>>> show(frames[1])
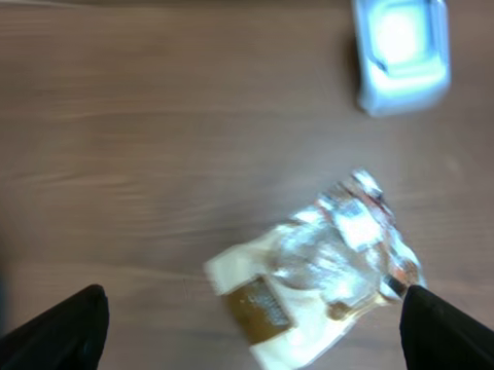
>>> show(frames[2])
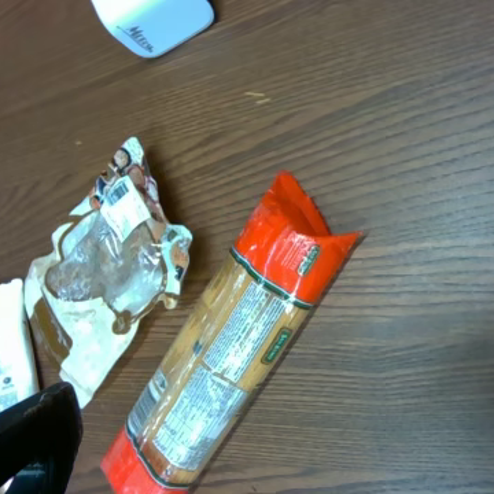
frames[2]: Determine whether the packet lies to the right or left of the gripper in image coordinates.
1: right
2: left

2

